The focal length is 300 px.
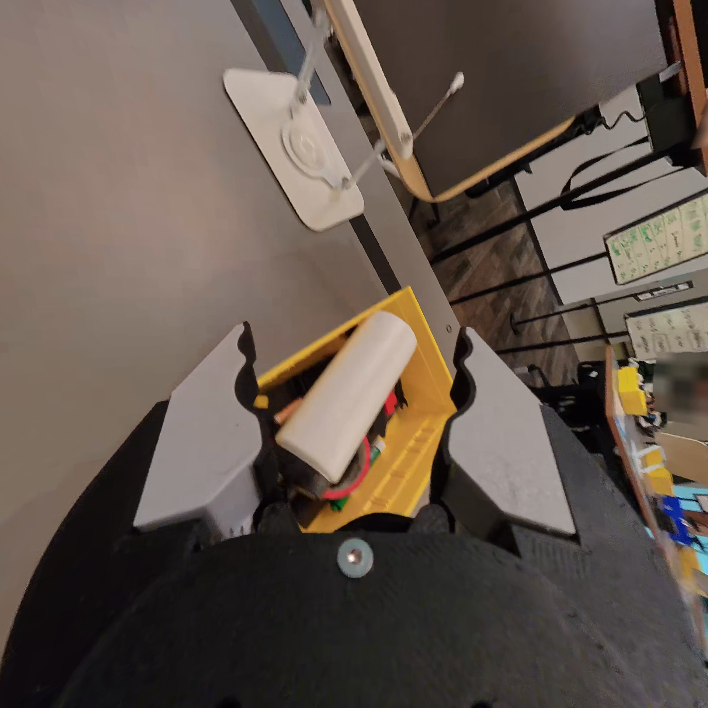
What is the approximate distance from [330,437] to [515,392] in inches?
7.86

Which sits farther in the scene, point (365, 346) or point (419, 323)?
point (419, 323)

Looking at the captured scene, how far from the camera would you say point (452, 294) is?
7.238ft

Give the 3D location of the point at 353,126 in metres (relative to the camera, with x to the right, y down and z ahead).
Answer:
(-0.002, -0.434, 0.568)

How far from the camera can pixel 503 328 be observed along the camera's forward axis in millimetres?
2773

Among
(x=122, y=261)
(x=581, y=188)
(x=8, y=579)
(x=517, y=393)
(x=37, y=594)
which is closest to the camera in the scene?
(x=37, y=594)

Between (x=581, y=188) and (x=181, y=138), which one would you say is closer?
(x=181, y=138)

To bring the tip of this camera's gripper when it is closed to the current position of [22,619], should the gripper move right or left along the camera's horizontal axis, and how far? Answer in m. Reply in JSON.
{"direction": "left", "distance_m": 0.052}

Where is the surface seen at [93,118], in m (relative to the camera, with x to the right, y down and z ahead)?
(-0.250, -0.227, 0.286)

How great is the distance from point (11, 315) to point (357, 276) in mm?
394

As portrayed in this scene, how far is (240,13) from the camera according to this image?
43.2 cm

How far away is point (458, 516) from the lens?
71mm

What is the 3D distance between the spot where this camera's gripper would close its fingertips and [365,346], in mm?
170

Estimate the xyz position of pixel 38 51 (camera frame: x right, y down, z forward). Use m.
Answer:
(-0.282, -0.271, 0.266)

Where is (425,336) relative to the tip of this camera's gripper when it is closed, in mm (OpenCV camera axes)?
(104, -10, 279)

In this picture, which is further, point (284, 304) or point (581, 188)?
point (581, 188)

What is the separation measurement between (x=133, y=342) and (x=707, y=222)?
1.72 metres

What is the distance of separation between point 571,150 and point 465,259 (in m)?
2.13

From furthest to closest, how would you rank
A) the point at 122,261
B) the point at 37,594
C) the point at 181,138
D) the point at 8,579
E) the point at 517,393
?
the point at 181,138 > the point at 122,261 > the point at 8,579 > the point at 517,393 > the point at 37,594

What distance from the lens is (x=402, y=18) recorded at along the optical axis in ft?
1.03

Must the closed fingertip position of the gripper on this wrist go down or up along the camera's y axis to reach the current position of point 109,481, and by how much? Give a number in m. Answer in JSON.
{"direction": "down", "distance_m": 0.043}

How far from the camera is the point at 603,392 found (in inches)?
74.93

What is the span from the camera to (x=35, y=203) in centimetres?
24.7

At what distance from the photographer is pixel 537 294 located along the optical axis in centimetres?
374.4

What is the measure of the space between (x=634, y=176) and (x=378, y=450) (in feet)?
13.34

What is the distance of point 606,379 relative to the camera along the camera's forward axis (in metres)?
1.98

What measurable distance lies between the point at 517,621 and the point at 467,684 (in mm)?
11
